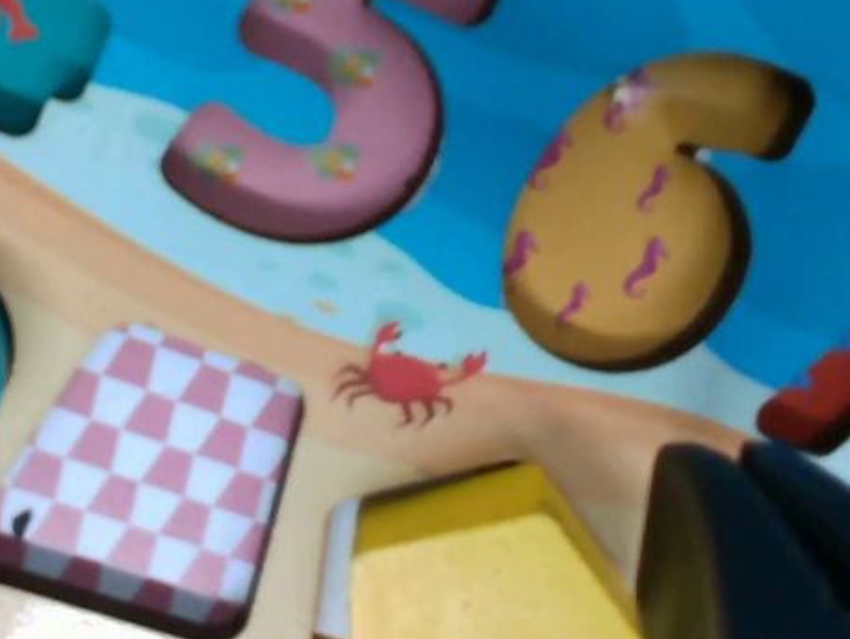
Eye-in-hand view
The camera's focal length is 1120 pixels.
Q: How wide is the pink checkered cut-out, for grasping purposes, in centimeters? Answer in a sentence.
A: A gripper closing on the pink checkered cut-out needs an opening of about 2.9 centimetres.
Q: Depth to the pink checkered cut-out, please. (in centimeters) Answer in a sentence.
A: Measured from the camera, the pink checkered cut-out is 13.2 centimetres away.
